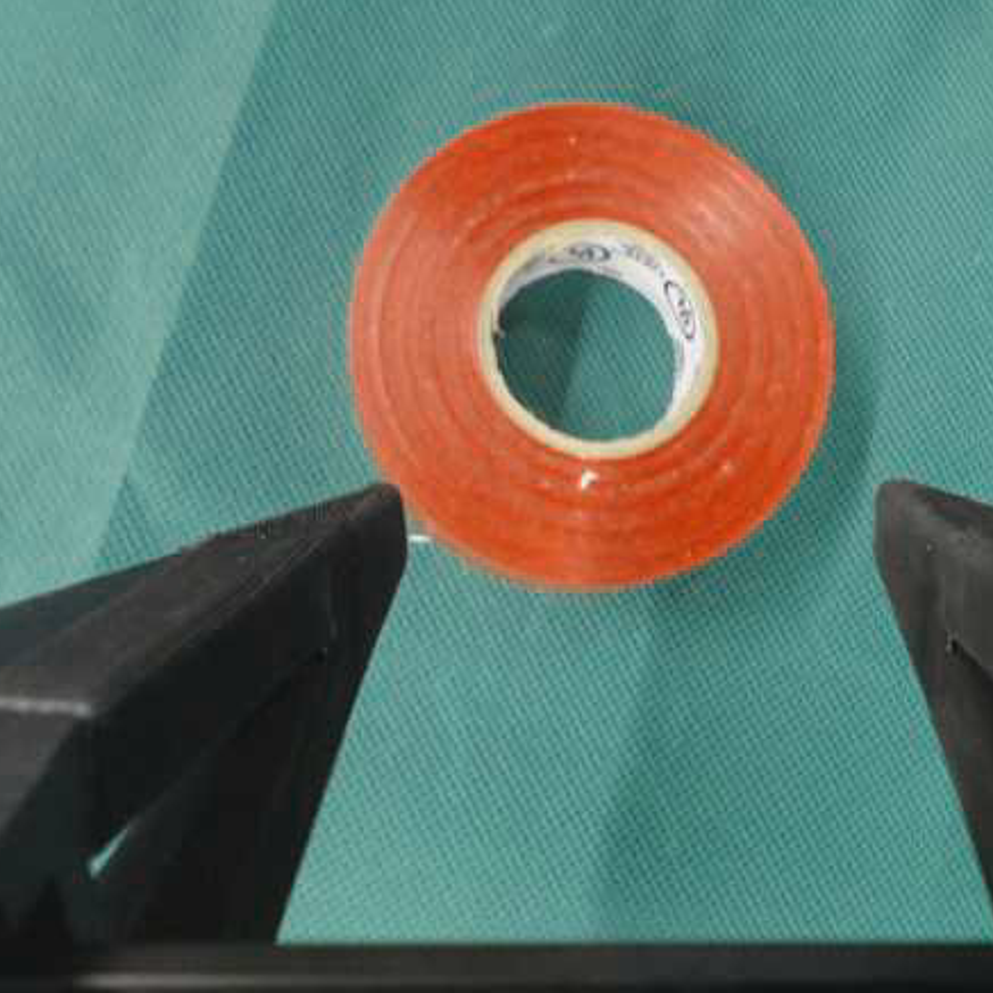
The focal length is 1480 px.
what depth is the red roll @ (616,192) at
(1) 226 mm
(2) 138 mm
1

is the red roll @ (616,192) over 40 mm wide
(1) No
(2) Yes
2

